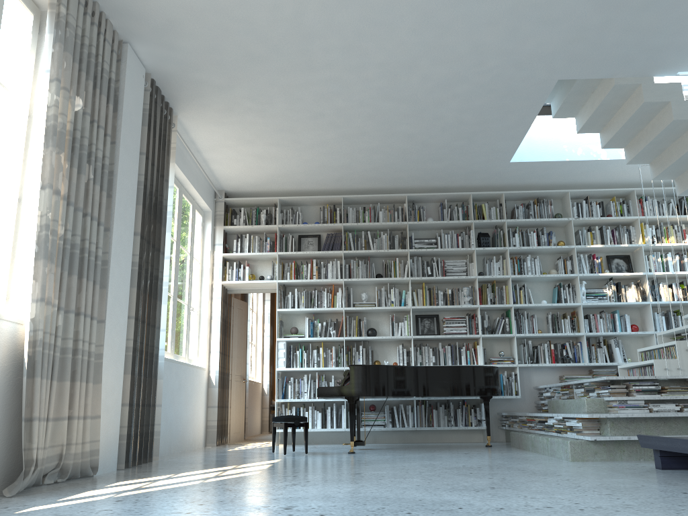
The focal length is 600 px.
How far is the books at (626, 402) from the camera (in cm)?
515.9
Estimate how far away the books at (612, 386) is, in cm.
540.8
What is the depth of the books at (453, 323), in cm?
755.0
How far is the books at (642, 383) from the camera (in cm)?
532.9
